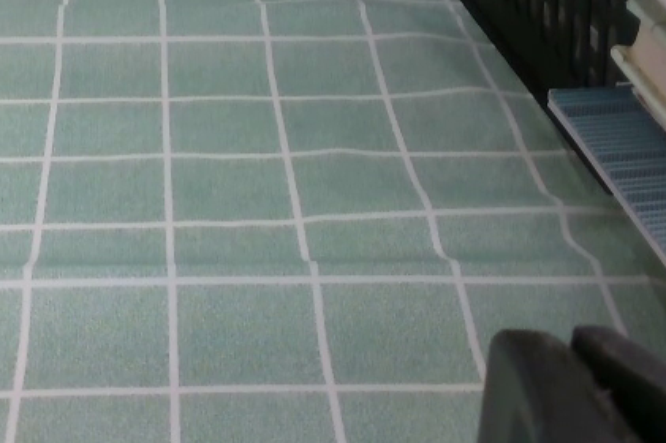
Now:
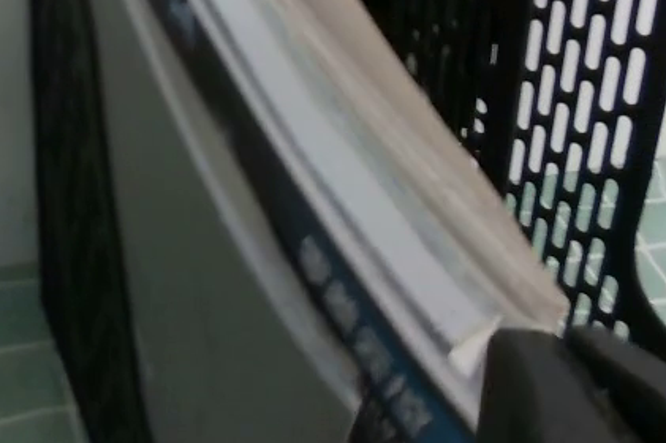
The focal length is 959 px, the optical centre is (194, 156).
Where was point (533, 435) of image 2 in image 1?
on the gripper
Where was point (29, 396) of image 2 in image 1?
out of view
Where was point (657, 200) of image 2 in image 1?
out of view
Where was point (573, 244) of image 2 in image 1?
out of view
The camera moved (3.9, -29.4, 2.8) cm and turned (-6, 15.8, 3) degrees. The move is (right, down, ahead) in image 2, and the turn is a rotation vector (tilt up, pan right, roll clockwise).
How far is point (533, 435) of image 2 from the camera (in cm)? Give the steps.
Match in image 1: it moves with the camera, so can't triangulate
Depth ≈ 9.3 cm
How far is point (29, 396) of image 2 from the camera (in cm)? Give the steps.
Match in image 1: out of view, so can't triangulate
Depth ≈ 50.3 cm
